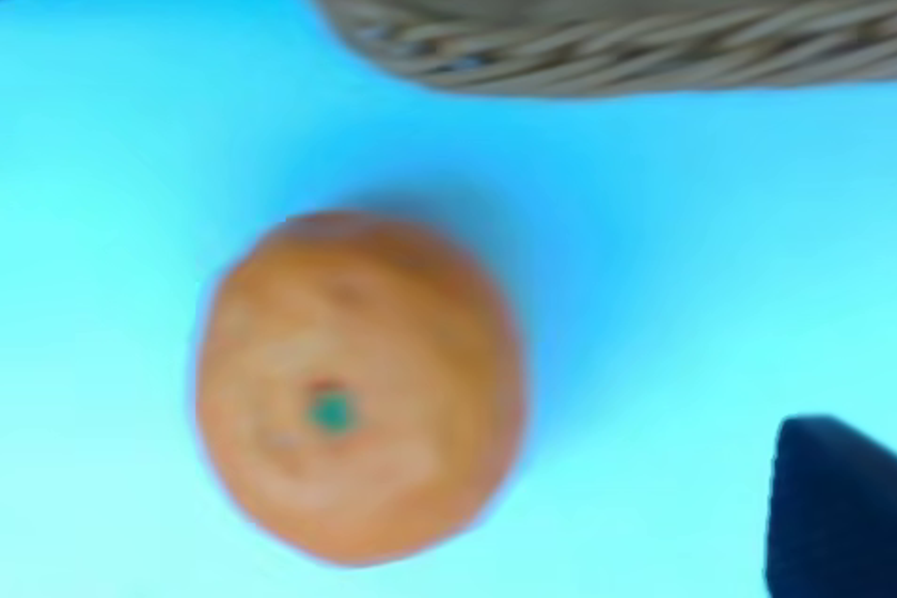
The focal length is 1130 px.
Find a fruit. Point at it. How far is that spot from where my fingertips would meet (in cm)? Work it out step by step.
Where the fingertips would meet: at (357, 490), depth ≈ 12.0 cm
Fruit: at (360, 384), depth ≈ 22.8 cm
Forward = object depth - fingertip depth = 22.8 - 12.0 = 10.8 cm
Right of the fingertips ≈ 0.5 cm
Down from the fingertips ≈ 0.7 cm
Total distance = √(forward² + right² + down²) = √(10.8² + 0.5² + 0.7²) = 10.8 cm
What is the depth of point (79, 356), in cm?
28.2
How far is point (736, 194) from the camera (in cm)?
25.9
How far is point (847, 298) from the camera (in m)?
0.25
